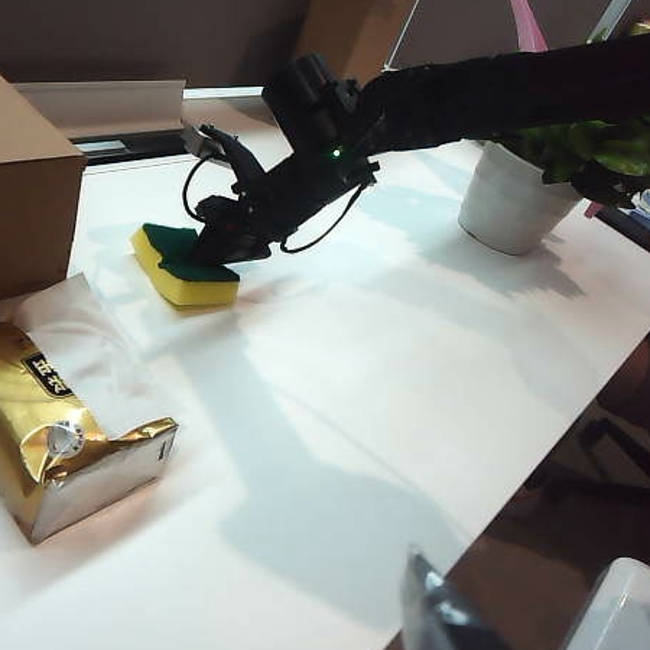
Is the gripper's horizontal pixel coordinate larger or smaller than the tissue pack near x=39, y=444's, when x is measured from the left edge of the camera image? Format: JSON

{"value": "larger"}

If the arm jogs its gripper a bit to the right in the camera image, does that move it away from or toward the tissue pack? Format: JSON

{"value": "away from"}

